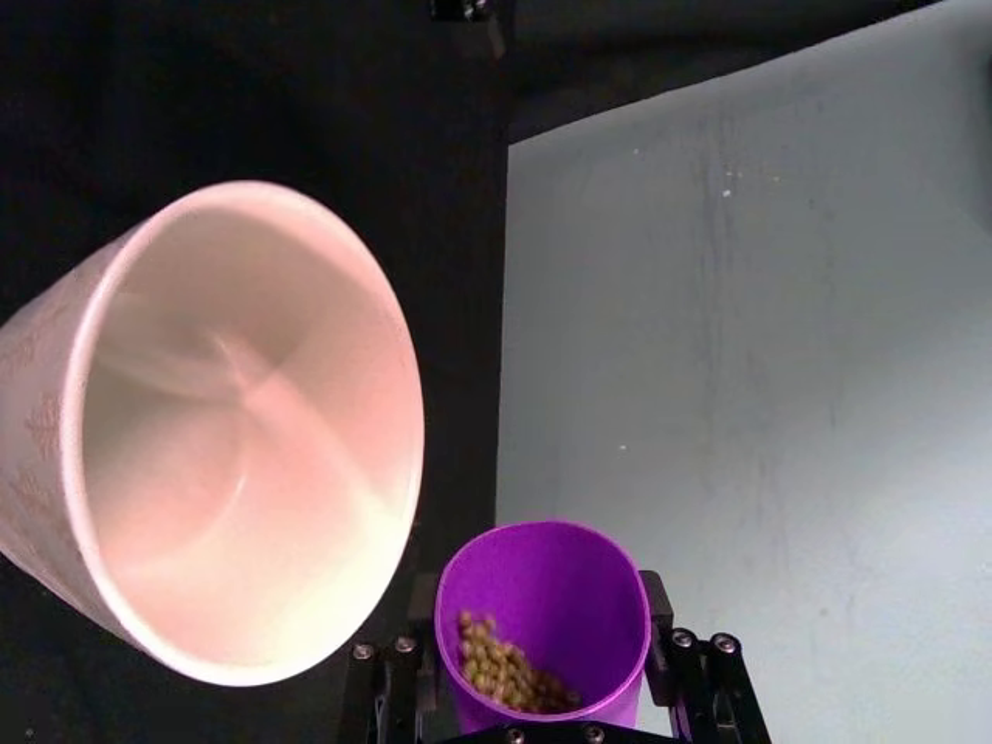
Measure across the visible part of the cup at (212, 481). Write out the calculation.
Actual span ≈ 11.4 cm
Edge pixels: (212, 186), (212, 681)
Span in pixels = 681 - 186 = 495 px
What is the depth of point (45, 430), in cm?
11.6
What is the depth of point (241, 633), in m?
0.17
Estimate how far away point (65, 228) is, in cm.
20.4
